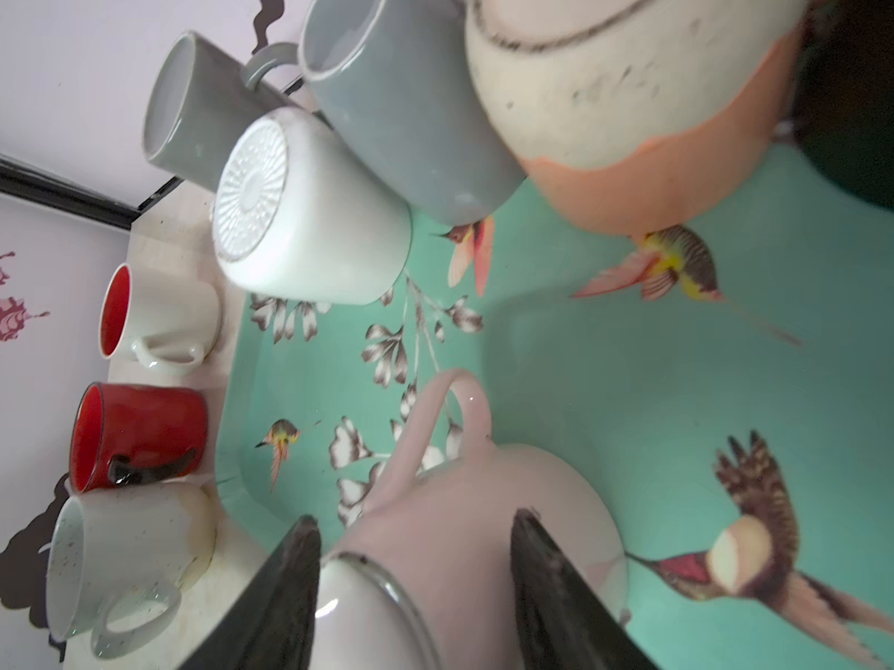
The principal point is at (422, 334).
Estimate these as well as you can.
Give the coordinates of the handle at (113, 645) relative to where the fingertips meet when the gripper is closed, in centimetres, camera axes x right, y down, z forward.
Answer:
(-19.6, 14.6, 14.9)
